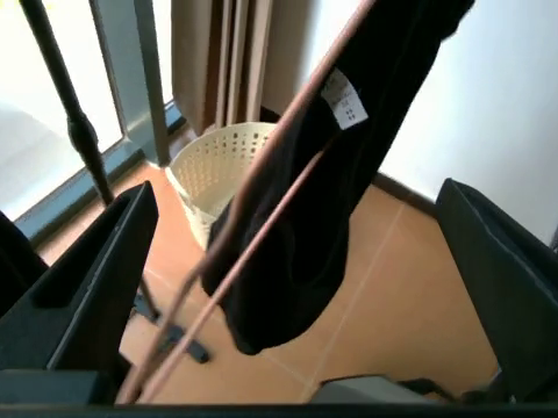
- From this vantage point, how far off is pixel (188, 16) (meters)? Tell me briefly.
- About 1.13 m from the camera.
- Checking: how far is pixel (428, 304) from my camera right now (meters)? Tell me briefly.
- I'd say 1.31 m.
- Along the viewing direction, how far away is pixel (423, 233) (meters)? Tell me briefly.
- Around 1.47 m.
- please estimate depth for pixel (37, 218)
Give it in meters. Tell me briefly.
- Its depth is about 1.26 m.
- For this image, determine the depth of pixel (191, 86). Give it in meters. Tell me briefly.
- The camera is 1.35 m from pixel (191, 86).
